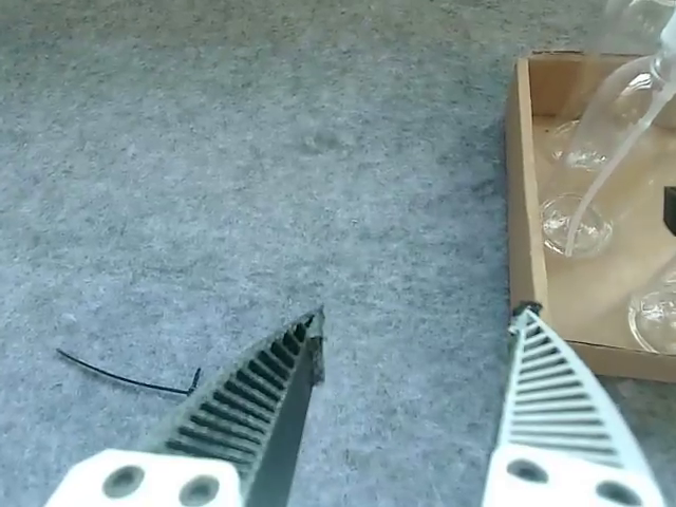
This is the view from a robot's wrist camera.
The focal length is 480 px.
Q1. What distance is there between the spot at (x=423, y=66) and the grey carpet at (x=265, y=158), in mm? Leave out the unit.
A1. 119

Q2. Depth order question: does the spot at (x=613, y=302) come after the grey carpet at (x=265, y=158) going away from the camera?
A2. No

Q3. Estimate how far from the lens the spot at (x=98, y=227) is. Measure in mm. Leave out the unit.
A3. 268

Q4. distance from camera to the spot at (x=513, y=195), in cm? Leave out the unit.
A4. 23.2

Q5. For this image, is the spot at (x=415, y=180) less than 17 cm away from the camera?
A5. No

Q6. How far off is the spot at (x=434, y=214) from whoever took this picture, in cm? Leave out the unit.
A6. 25.3

